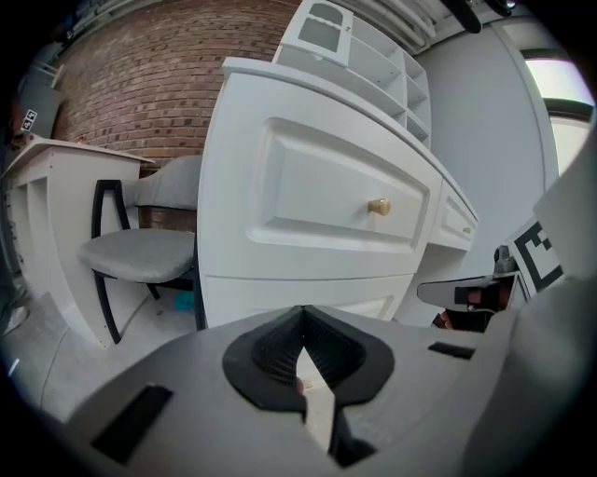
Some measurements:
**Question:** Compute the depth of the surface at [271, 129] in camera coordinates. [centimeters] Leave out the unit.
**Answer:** 11.5

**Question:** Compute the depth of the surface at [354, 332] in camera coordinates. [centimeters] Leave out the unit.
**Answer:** 6.6

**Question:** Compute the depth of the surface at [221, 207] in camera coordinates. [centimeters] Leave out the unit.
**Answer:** 12.3

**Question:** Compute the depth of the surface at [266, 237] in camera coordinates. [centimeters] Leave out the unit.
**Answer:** 14.6

